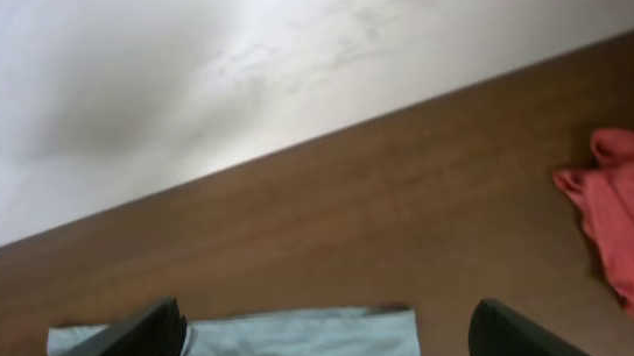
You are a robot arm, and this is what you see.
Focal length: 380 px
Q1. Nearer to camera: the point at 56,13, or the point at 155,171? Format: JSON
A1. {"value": "point at 56,13"}

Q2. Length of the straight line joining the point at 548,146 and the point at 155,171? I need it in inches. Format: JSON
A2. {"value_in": 19.8}

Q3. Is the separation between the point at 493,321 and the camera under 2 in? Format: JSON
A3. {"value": false}

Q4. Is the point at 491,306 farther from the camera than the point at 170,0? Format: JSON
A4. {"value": false}

